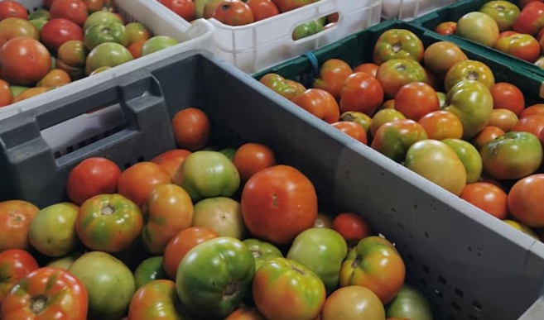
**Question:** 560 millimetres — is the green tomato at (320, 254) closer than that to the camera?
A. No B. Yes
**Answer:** A.

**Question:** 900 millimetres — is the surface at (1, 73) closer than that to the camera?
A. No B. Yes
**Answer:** A.

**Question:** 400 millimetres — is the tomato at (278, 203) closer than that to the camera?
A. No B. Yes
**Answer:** A.

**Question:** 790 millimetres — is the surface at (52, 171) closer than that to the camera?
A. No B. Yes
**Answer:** A.

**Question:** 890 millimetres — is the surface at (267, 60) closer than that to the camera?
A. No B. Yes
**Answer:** A.

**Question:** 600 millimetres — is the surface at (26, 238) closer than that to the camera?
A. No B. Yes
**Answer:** A.

